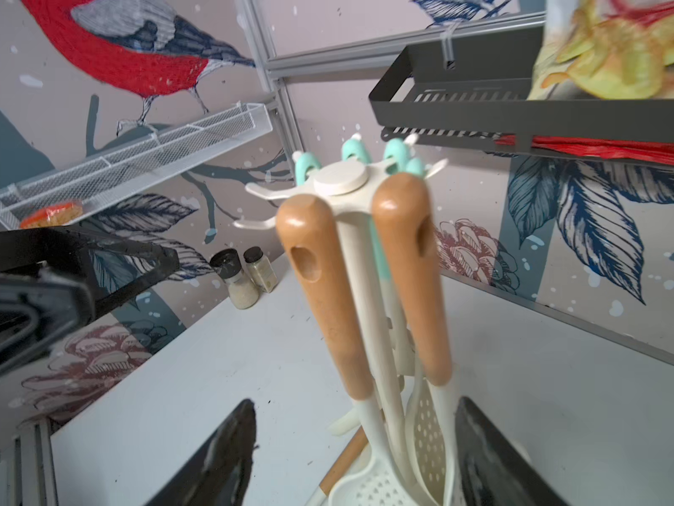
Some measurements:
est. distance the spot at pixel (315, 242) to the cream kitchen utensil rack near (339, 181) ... 4 cm
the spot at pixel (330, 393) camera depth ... 49 cm
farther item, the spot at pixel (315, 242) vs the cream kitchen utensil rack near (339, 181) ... The cream kitchen utensil rack near (339, 181)
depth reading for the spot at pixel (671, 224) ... 36 cm
